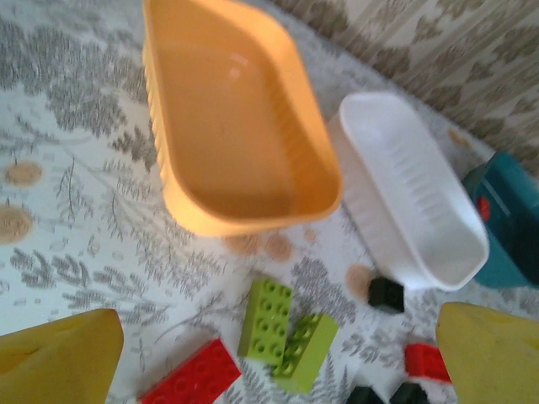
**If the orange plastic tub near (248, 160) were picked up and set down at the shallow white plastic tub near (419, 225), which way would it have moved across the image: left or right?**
right

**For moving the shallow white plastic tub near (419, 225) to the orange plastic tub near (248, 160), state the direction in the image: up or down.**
up

